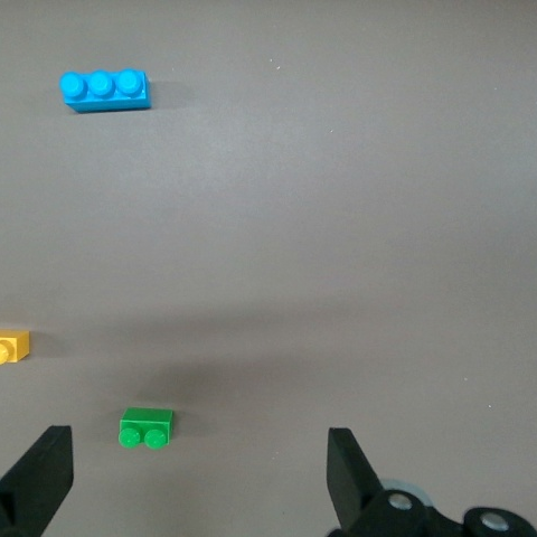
Taking error as where the robot ended minus where it should be, in image x increasing rightward: if it should be at the green brick at column 150, row 425 but ended at the yellow block at column 0, row 347, is the error negative or positive?
A) positive
B) negative
Answer:
B
Suppose a fan blew on the yellow block at column 0, row 347 from the side that faces away from the centre of the picture. Which way would it get pushed, left or right?
A) right
B) left
Answer:
A
Starting at the middle of the photo, does the path to the green brick at column 150, row 425 head towards or away from the right border?
A) away from
B) towards
Answer:
A
